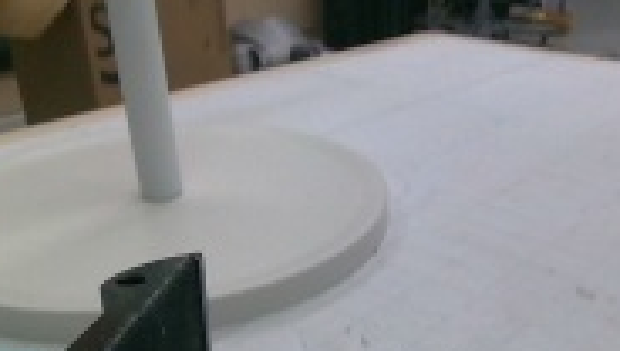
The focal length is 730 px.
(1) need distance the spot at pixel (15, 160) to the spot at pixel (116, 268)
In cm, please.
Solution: Approximately 15 centimetres.
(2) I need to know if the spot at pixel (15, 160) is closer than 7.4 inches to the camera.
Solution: Nope.
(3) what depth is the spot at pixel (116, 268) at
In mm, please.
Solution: Approximately 281 millimetres.
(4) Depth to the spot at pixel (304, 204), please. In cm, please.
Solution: Approximately 34 centimetres.
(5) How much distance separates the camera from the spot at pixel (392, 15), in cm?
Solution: Approximately 153 centimetres.
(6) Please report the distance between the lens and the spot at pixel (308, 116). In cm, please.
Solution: Approximately 51 centimetres.
